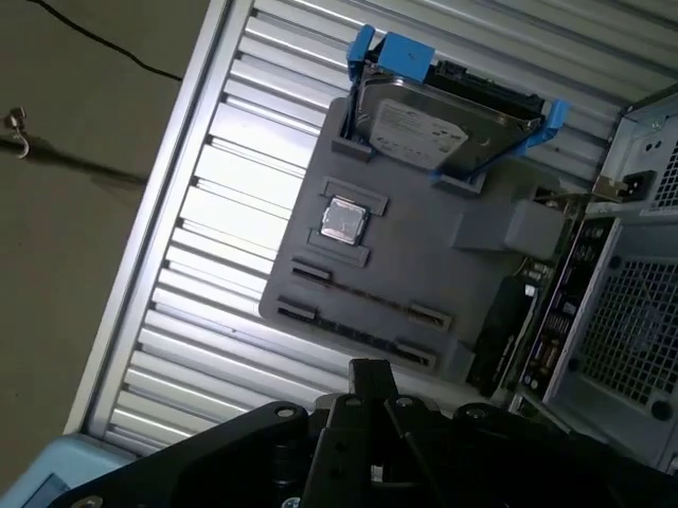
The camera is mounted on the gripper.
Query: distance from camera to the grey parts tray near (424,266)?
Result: 36.8 centimetres.
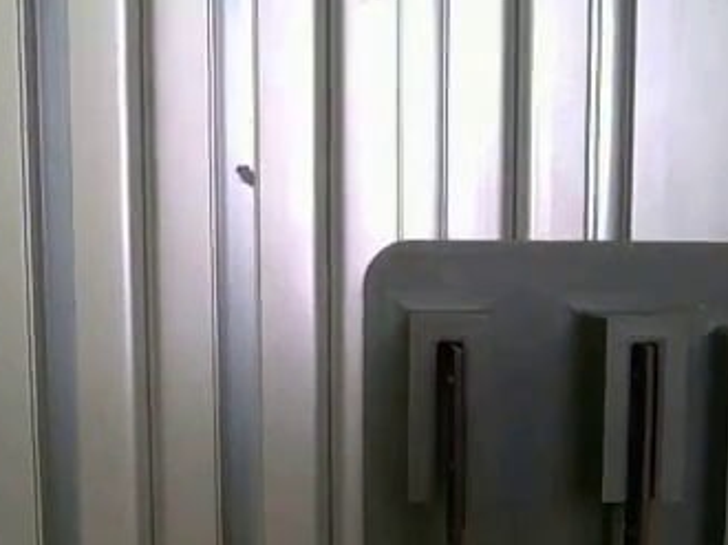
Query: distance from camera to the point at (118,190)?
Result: 18.9 centimetres.
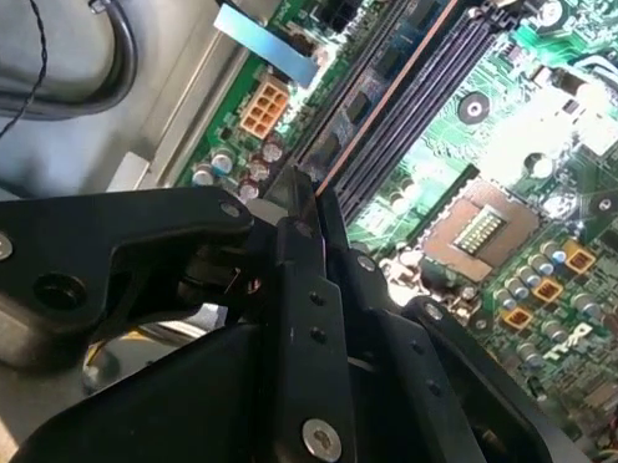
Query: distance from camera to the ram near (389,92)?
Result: 17.4 centimetres.
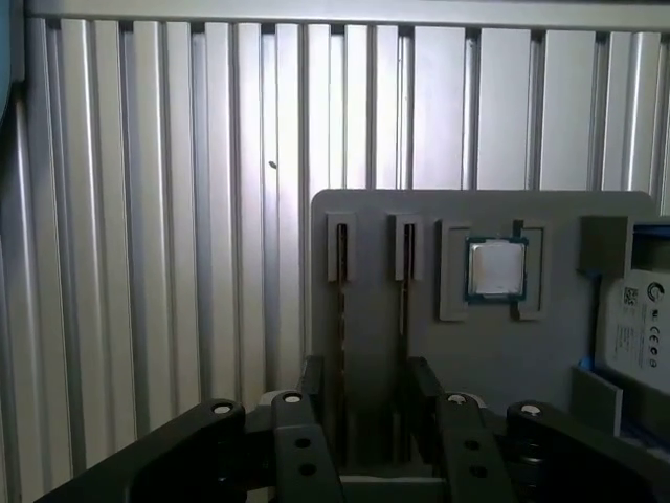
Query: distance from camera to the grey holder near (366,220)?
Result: 23.6 centimetres.
